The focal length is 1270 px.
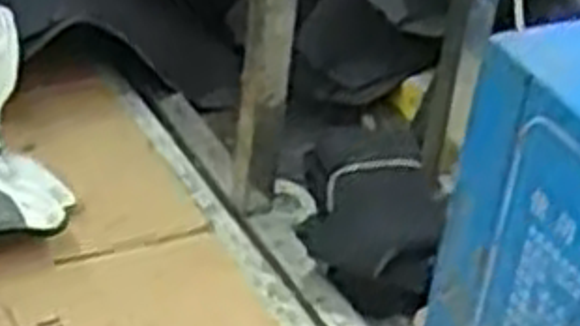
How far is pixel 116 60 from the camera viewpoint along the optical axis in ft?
3.585

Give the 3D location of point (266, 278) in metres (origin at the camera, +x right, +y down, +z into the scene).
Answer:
(-0.017, 0.082, 0.904)

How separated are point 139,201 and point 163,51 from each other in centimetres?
29.9

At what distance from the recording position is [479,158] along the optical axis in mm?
507

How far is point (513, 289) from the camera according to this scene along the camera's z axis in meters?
0.492

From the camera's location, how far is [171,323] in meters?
0.847

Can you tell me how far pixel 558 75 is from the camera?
45.8 centimetres

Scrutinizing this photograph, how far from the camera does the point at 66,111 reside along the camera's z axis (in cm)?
104.9

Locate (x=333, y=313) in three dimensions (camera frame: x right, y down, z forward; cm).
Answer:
(3.1, 10.7, 90.5)

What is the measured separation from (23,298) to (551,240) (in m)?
0.471

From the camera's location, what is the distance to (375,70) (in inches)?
43.75

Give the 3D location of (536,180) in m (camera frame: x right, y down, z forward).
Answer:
(0.089, 0.007, 0.469)

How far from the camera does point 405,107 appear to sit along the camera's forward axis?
1.106 meters

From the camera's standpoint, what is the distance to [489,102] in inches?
19.32

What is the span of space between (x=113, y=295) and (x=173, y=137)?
9.08 inches

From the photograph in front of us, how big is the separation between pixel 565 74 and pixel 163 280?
478mm

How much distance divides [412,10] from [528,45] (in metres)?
0.618

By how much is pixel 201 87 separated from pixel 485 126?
2.259 feet
